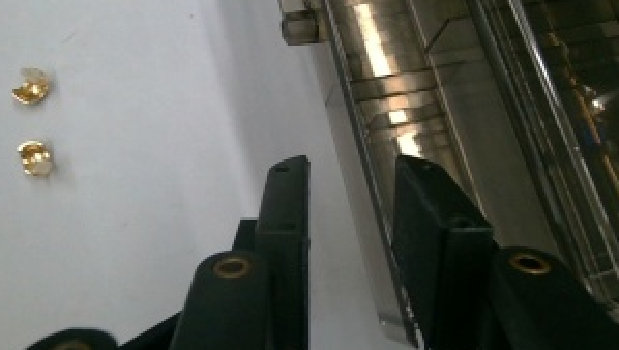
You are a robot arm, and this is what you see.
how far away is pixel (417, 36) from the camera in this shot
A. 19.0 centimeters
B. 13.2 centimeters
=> B
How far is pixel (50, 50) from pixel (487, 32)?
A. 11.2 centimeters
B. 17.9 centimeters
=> B
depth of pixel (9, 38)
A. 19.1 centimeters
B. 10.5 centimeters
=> A
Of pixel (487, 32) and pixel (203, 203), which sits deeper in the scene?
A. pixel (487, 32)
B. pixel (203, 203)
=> B
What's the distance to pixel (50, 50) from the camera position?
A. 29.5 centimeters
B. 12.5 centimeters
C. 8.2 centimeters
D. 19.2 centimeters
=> D
